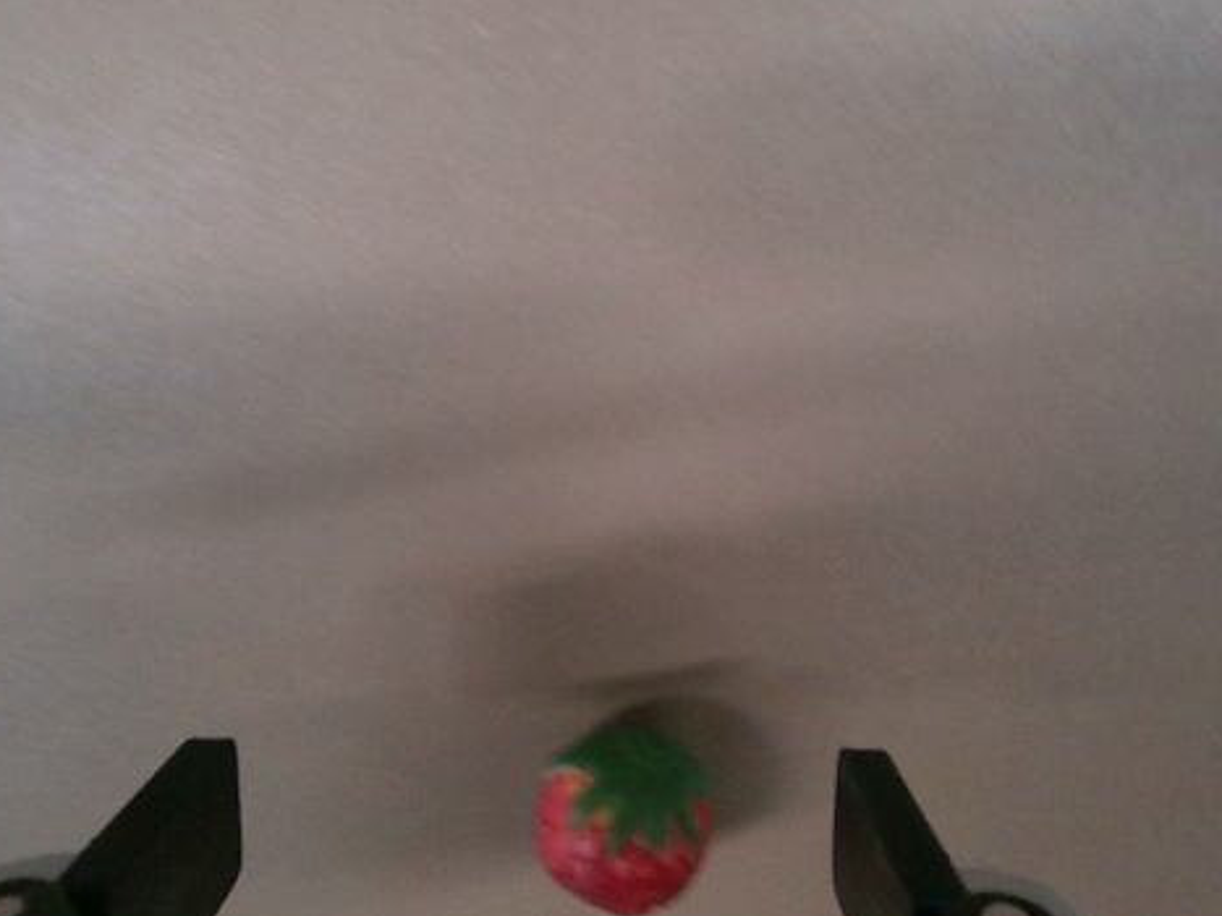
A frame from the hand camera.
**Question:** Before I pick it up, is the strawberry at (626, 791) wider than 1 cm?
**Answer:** yes

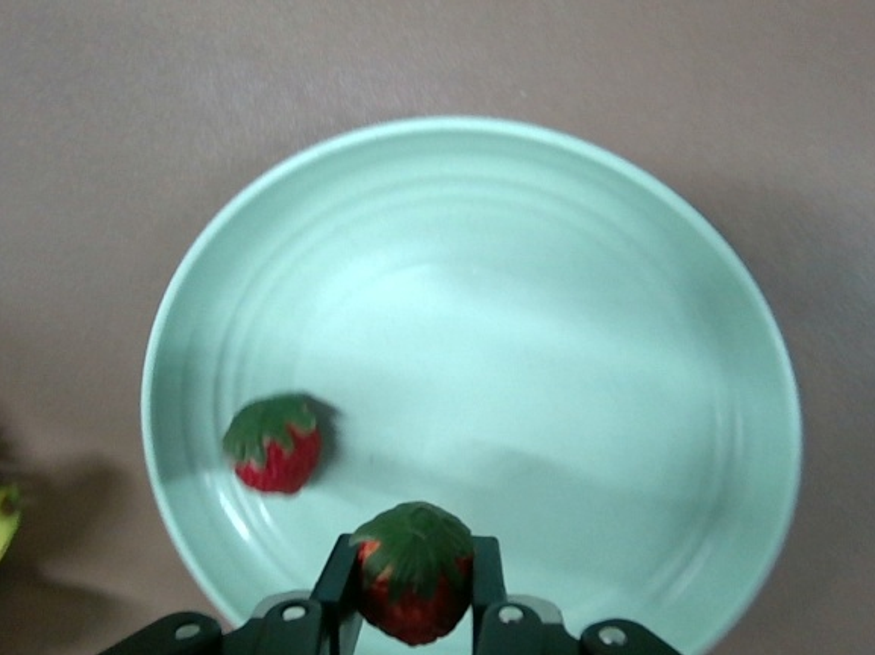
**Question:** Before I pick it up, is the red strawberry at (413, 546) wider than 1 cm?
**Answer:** yes

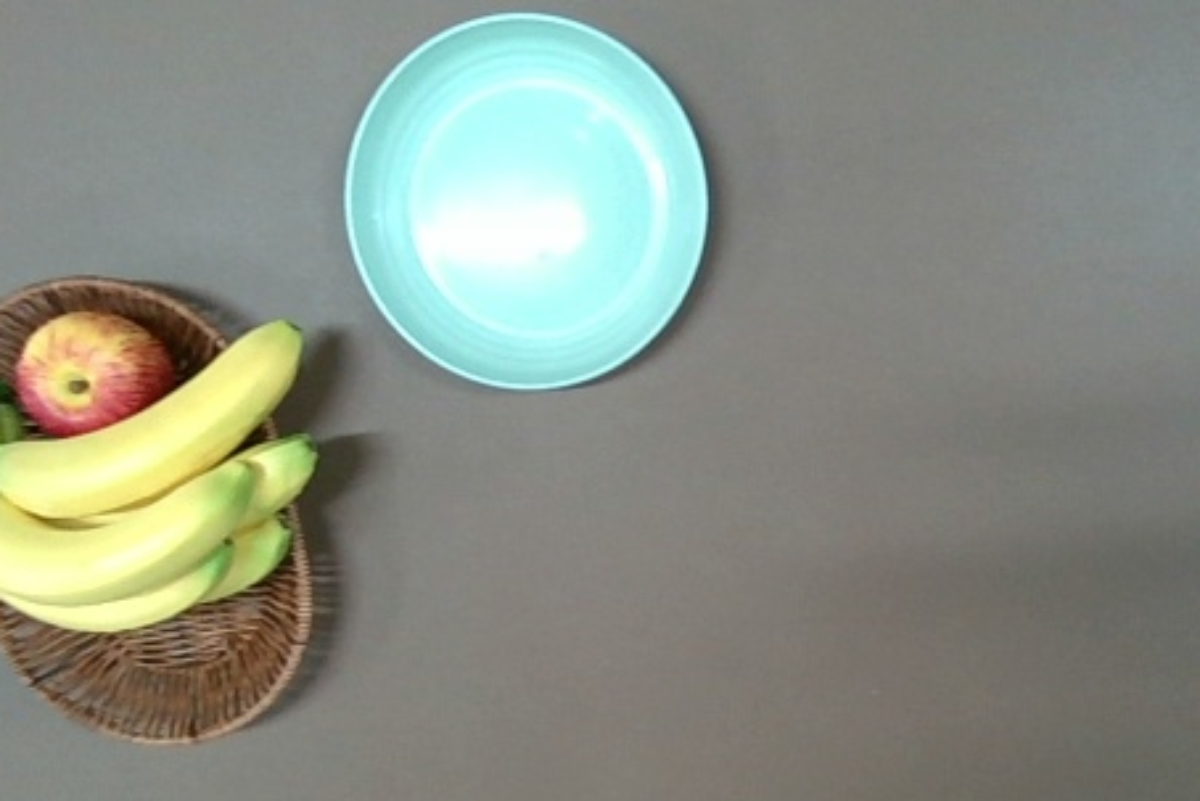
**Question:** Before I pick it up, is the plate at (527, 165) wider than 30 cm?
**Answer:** no

